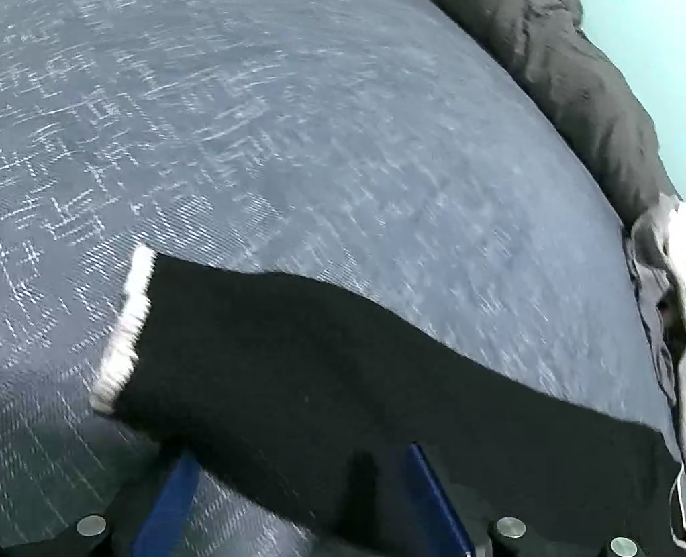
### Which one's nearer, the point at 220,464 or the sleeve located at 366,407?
the point at 220,464

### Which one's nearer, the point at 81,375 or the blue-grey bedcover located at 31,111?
the point at 81,375

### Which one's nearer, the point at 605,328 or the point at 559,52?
the point at 605,328

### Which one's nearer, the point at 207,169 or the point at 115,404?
the point at 115,404

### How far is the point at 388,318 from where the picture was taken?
16.9 centimetres

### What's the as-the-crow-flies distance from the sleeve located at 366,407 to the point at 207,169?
11.2 centimetres

